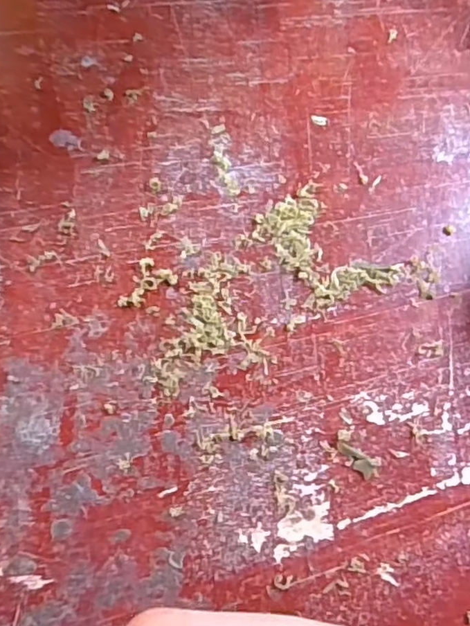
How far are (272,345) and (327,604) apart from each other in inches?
3.09

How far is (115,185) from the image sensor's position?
17.5 centimetres

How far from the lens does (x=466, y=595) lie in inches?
6.36

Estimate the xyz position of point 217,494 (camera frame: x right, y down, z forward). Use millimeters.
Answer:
(-5, 54, 163)

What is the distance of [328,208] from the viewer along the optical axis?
178 mm

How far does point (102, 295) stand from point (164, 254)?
0.022 m

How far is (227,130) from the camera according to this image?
0.591ft

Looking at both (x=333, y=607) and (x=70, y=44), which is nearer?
(x=333, y=607)

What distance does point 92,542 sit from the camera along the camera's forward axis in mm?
159

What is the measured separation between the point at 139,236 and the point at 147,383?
45 millimetres

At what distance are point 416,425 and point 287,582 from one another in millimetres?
61

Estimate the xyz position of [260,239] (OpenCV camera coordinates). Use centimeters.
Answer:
(0.8, -2.3, 17.5)

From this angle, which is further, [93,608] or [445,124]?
[445,124]

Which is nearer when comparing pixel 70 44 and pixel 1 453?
pixel 1 453

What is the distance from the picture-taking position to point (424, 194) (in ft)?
0.595

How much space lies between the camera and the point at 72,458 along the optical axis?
16.2cm

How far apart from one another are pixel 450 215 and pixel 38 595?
0.171m

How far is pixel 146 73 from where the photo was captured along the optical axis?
0.182m

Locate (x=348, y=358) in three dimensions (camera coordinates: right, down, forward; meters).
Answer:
(0.036, 0.014, 0.171)

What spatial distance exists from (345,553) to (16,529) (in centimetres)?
9.5

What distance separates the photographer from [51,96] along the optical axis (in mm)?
178
